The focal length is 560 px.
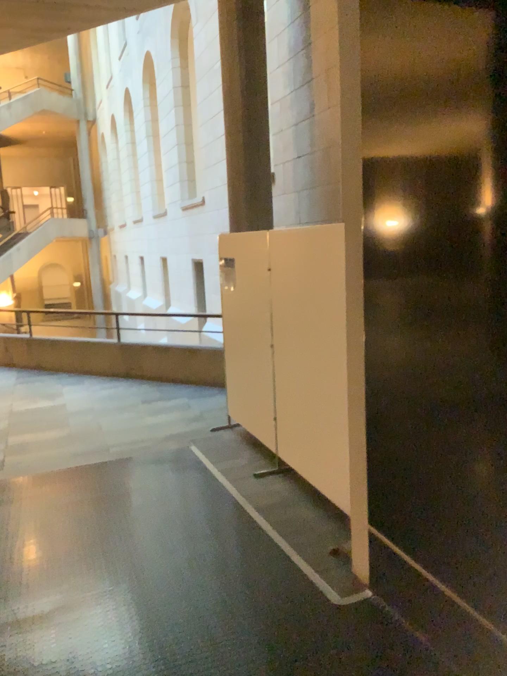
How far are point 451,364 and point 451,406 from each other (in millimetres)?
154

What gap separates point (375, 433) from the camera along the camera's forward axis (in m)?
2.62

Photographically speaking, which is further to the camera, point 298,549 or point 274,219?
point 274,219

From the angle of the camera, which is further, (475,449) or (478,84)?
(475,449)

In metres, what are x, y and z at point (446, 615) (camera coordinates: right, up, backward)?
(0.76, -1.11, -2.19)

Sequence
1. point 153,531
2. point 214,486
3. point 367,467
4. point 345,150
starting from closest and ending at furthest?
point 345,150
point 367,467
point 153,531
point 214,486

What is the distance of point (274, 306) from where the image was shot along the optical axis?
4.44 m

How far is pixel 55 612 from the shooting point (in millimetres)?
2646

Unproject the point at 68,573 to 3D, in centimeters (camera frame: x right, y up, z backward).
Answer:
(-98, -130, -301)

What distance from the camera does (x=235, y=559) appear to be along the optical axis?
3.04 meters

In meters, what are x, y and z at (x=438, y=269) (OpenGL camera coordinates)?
(0.67, 0.22, -2.02)

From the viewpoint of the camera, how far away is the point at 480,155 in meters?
1.77

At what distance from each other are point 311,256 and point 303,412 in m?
1.13

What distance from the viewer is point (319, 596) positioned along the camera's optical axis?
2.65 meters

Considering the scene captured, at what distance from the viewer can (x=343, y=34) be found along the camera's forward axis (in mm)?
2412

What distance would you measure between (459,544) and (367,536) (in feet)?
2.42

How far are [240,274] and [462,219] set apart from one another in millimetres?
3180

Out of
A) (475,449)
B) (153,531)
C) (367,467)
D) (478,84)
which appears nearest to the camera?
(478,84)

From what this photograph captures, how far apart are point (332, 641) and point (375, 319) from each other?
1.36m

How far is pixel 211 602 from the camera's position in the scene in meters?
2.66

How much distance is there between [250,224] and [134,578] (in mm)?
2966

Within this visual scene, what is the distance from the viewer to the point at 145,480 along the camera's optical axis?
4.35 meters

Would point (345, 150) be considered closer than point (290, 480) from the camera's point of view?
Yes
